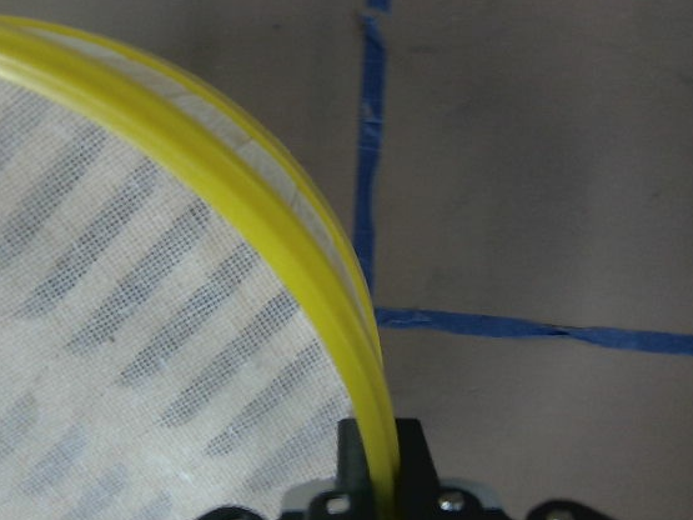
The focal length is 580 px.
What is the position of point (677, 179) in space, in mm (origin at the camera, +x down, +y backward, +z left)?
(-34, -250, -141)

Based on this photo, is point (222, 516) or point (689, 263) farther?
point (689, 263)

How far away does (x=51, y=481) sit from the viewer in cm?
16.5

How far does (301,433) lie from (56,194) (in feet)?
0.288

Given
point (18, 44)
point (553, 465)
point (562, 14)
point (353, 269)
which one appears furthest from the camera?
point (553, 465)

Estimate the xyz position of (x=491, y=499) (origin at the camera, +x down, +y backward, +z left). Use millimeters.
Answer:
(48, -119, -29)

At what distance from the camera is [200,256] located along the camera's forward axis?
0.477 feet

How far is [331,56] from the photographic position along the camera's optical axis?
0.251 metres

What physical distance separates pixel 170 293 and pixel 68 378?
38 mm

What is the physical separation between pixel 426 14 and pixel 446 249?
10.2 centimetres

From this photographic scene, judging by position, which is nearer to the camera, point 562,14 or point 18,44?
point 18,44

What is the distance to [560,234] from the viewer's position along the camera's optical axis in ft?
0.844

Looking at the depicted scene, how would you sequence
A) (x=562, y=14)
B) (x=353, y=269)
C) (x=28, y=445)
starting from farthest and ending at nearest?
(x=562, y=14)
(x=28, y=445)
(x=353, y=269)

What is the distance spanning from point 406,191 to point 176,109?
166 millimetres

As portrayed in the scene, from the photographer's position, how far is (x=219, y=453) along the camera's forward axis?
16.1 centimetres

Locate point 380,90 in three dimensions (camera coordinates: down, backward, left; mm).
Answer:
(-74, -253, -15)

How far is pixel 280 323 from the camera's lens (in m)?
0.149

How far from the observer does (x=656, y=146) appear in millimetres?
248

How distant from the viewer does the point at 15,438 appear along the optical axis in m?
0.160

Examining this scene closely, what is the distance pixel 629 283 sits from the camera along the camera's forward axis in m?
0.259

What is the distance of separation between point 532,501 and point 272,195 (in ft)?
0.789

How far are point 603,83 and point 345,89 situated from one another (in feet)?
0.359

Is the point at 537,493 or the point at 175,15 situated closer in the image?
the point at 175,15
